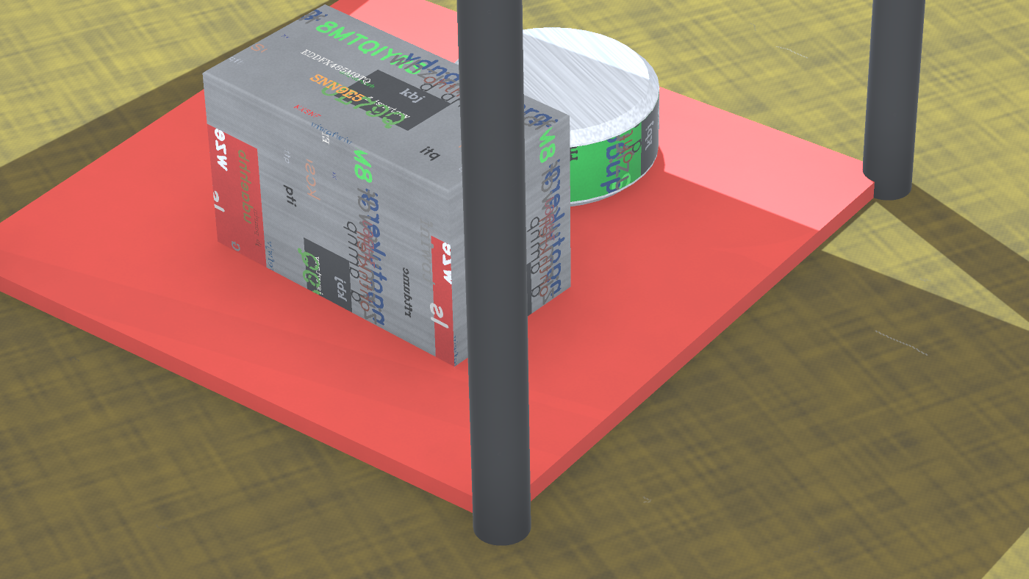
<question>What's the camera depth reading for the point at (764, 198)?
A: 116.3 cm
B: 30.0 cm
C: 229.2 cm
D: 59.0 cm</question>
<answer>A</answer>
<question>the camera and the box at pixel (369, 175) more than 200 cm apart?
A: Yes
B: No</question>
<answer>B</answer>
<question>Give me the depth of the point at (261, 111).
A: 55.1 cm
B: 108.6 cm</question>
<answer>B</answer>
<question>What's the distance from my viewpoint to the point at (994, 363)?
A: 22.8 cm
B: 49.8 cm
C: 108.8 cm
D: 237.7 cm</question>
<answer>C</answer>
